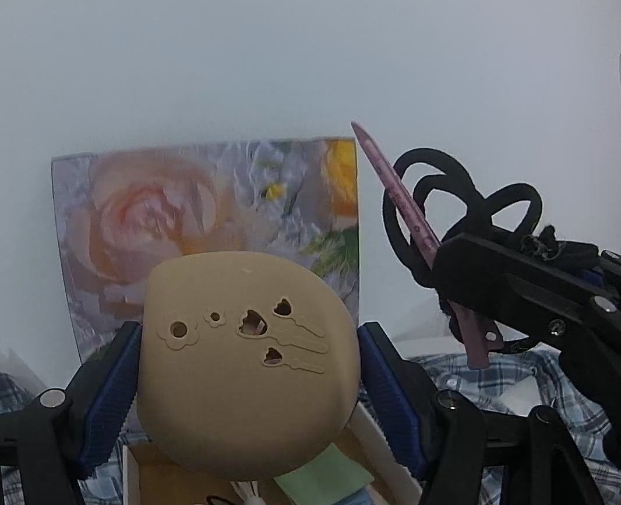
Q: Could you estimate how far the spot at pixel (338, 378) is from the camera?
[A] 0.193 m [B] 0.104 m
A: B
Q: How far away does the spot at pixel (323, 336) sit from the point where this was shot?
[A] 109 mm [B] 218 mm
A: A
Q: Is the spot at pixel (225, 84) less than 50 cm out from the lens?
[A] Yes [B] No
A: A
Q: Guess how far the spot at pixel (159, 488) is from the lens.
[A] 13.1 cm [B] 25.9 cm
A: B
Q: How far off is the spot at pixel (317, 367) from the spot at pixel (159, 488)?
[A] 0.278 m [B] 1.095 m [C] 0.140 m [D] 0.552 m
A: A
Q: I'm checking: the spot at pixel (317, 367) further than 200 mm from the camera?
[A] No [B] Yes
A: A
